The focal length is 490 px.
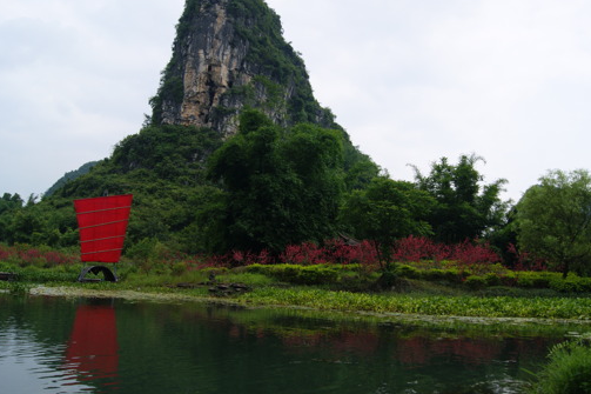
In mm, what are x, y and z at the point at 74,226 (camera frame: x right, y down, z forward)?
(-19900, 2635, 44721)

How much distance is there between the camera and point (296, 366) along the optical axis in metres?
6.95

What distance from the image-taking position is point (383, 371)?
678 centimetres

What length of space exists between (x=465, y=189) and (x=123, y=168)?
43.4m

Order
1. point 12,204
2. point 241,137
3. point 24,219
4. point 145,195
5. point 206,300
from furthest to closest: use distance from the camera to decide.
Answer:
1. point 12,204
2. point 145,195
3. point 24,219
4. point 241,137
5. point 206,300

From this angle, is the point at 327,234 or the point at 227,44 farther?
the point at 227,44

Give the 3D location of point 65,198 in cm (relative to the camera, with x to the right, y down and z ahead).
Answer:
(-2580, 12, 5556)

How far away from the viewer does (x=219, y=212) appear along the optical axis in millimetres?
26357

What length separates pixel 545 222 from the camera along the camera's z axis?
2011cm

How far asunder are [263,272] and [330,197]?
9078 millimetres

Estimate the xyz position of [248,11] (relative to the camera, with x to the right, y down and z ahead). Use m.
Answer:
(-7.63, -30.20, 79.28)

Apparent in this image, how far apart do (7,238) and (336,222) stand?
97.2 feet

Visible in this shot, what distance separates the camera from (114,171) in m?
61.7

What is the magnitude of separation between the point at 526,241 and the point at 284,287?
10.4m

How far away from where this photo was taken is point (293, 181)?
2661 cm

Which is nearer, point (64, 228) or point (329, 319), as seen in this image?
point (329, 319)

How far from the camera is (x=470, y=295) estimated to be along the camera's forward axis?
676 inches

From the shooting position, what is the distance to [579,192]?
65.9 feet

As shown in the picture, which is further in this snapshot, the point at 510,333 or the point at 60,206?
the point at 60,206

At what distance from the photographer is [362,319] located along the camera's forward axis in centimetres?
1205

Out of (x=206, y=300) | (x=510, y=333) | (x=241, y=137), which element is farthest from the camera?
(x=241, y=137)

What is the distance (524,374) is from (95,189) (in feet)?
176

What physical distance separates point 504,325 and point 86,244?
18.5 metres
